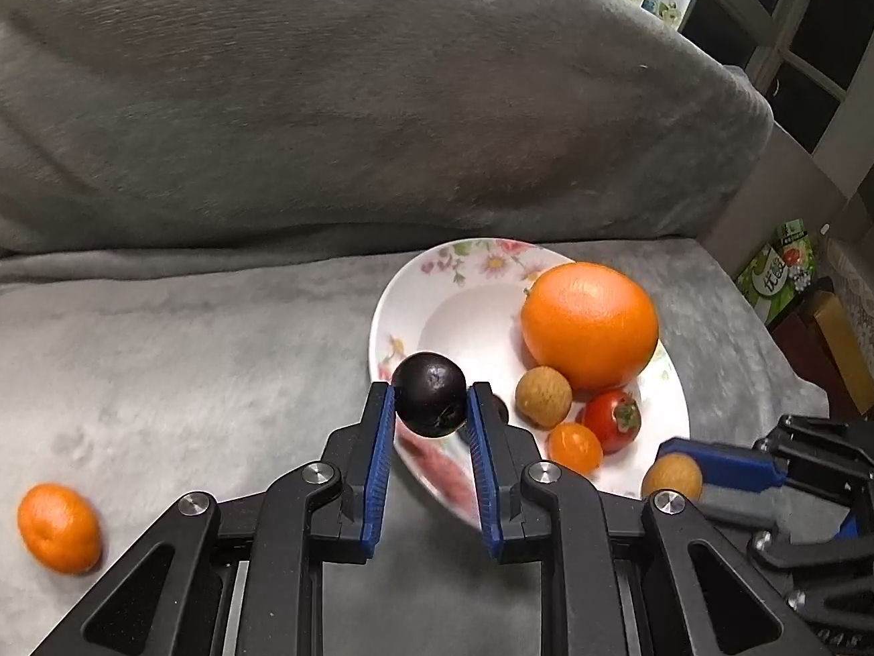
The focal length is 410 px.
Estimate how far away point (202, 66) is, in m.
0.128
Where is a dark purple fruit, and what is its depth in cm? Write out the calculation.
Position in the image: (431, 393)
Edges: (423, 351), (436, 438)
Size in pixels = √((436 - 423)² + (438 - 351)²) = 88 px
Physical size ≈ 2.7 cm
Depth = focal length × physical size / size in pixels = 410 × 2.7 / 88 = 12.6 cm
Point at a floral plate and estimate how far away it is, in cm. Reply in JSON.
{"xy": [440, 286], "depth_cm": 21.9}
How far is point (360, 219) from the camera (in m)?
0.232
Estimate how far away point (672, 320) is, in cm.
29.6
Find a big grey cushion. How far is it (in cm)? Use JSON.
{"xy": [279, 98], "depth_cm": 15.3}
